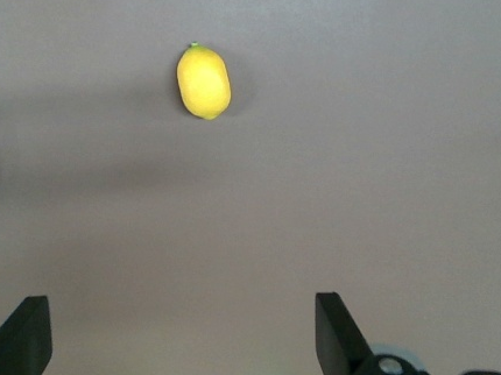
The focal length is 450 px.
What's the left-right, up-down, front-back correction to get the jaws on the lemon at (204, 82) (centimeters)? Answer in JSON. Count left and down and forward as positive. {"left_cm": -0.4, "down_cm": -8.0, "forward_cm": 36.5}
